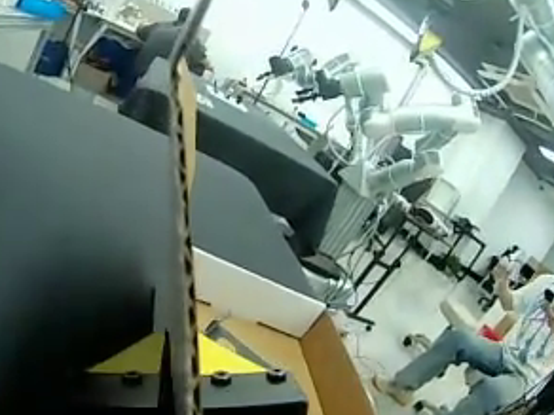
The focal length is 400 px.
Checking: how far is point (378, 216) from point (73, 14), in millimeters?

Around 3638 millimeters, point to point.

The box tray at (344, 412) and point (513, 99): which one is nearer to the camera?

That's the box tray at (344, 412).

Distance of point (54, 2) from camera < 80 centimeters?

no

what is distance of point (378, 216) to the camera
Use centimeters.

It's about 206.8 centimeters away.

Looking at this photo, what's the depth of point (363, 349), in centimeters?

216.1 centimeters or so.

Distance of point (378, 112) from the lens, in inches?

Maybe 57.9 inches.

